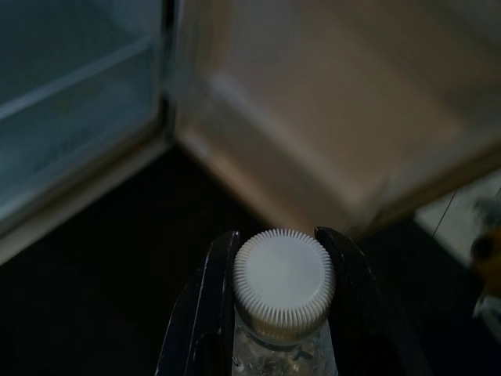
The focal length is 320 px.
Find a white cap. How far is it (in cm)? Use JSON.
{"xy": [282, 268], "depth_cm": 8.3}
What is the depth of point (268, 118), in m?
0.574
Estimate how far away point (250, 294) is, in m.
0.079
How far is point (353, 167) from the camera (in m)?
0.508
